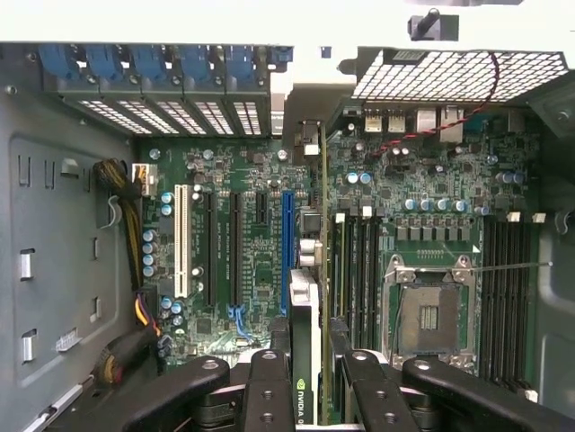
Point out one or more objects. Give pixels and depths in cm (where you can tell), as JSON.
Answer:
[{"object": "processor socket", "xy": [430, 315], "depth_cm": 28.4}, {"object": "gpu", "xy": [305, 298]}]

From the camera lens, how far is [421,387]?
94 millimetres

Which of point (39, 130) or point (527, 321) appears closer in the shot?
point (39, 130)

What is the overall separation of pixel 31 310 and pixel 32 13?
125mm

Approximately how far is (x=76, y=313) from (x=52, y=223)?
0.186 feet

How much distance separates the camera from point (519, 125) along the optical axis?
258mm

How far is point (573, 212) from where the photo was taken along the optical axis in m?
0.258

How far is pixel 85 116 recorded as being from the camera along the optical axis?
206 mm

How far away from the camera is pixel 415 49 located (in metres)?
0.132

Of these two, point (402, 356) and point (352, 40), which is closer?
point (352, 40)

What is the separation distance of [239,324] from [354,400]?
0.638 feet

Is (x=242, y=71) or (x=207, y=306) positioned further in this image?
(x=207, y=306)

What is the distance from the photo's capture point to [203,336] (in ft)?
0.918

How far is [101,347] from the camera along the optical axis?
22.8cm

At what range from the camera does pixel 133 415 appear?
0.077 m

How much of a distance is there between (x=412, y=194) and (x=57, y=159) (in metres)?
0.241

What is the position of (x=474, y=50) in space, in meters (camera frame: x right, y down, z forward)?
(0.072, -0.065, 0.134)

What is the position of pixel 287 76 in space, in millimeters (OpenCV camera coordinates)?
(0, -70, 171)
